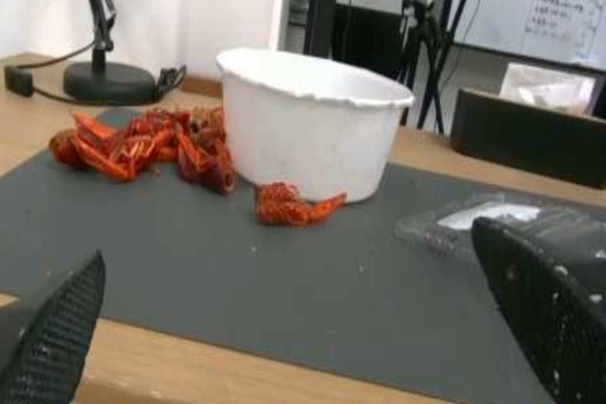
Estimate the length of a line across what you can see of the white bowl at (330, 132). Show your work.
Physical size ≈ 18.2 cm
Opposite edges: (223, 103), (390, 149)
Apparent size = √((390 − 223)² + (149 − 103)²) = 173 px
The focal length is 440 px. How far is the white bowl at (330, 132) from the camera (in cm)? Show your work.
Depth = focal length × physical size ÷ apparent size = 440 × 18.2 ÷ 173 = 46.3 cm
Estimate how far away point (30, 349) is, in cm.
8.3
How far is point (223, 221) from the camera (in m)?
0.405
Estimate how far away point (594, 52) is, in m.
2.365
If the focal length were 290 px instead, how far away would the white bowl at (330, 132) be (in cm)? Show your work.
Depth = focal length × physical size ÷ apparent size = 290 × 18.2 ÷ 173 = 30.5 cm
